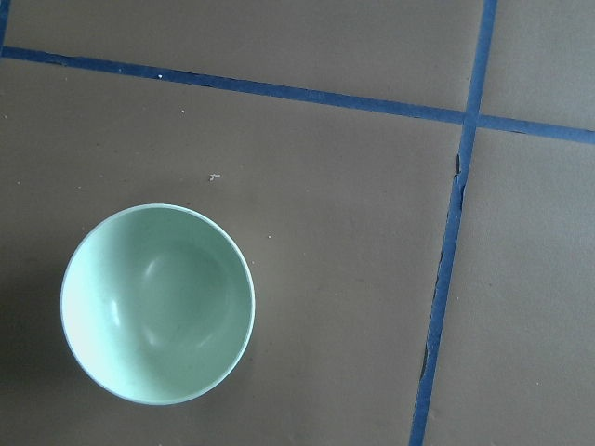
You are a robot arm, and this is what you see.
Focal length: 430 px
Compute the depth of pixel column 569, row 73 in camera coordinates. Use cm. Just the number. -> 33.0
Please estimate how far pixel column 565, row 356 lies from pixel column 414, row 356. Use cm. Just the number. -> 11.3
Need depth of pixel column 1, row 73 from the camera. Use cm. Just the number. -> 36.4
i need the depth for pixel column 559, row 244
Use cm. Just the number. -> 32.7
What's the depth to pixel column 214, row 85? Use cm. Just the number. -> 35.1
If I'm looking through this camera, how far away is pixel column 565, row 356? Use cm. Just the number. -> 32.3
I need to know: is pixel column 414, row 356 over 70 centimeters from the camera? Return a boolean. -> false
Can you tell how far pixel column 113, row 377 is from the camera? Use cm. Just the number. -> 29.8
